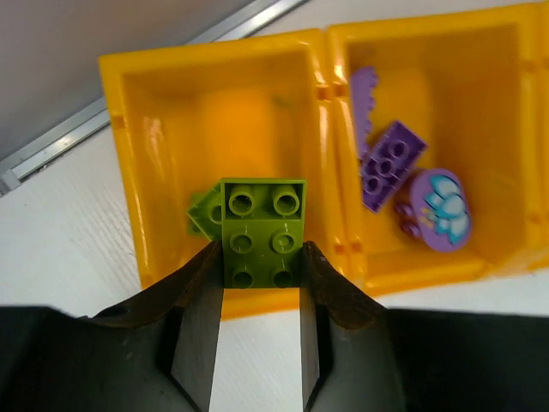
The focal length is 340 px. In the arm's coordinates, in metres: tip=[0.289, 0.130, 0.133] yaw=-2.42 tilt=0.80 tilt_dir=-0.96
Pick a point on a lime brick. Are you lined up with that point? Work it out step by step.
Lime brick: at (262, 225)
Going straight down, the gripper lands at: (258, 249)
Offset right in the image ≈ 0.000 m
Offset up in the image ≈ 0.013 m
Image right, in the arm's axes = (cos(yaw), sin(yaw)) = (cos(-2.42), sin(-2.42)) = (-0.751, -0.661)
Image up, in the arm's axes = (-sin(yaw), cos(yaw)) = (0.661, -0.751)
Move = offset right × image right + offset up × image up = 0.000 × (-0.751, -0.661) + 0.013 × (0.661, -0.751) = (0.009, -0.010) m
Goal = tip + move = (0.289, 0.130) + (0.009, -0.010) = (0.298, 0.120) m
Distance to move = √(0.009² + (-0.010)²) = 0.013 m
Lined up (within 0.02 m)? 0.013 < 0.02, so yes
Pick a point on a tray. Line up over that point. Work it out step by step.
Tray: at (129, 112)
Going straight down, the gripper lands at: (258, 249)
Offset right in the image ≈ -0.067 m
Offset up in the image ≈ 0.067 m
Image right, in the arm's axes = (cos(yaw), sin(yaw)) = (cos(-2.42), sin(-2.42)) = (-0.751, -0.661)
Image up, in the arm's axes = (-sin(yaw), cos(yaw)) = (0.661, -0.751)
Move = offset right × image right + offset up × image up = -0.067 × (-0.751, -0.661) + 0.067 × (0.661, -0.751) = (0.095, -0.006) m
Goal = tip + move = (0.289, 0.130) + (0.095, -0.006) = (0.384, 0.124) m
Distance to move = √(0.095² + (-0.006)²) = 0.095 m
Lined up to begin with (within 0.02 m)? 0.095 ≥ 0.02, so no
